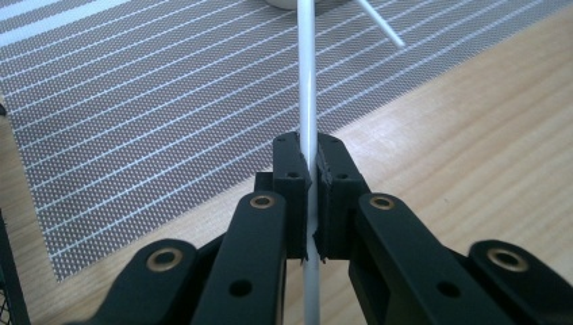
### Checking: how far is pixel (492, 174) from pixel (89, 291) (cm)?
That's roughly 21.2 cm.

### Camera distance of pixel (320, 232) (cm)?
8.8 cm from the camera.

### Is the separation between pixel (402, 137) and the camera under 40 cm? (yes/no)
Yes.

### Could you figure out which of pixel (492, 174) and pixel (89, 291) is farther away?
Pixel (492, 174) is more distant.

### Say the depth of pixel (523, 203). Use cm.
15.4 cm or so.

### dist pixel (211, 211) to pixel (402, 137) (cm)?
approx 11.2 cm

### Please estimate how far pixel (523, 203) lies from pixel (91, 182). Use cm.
Around 22.8 cm, point to point.

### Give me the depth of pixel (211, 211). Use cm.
About 14.9 cm.

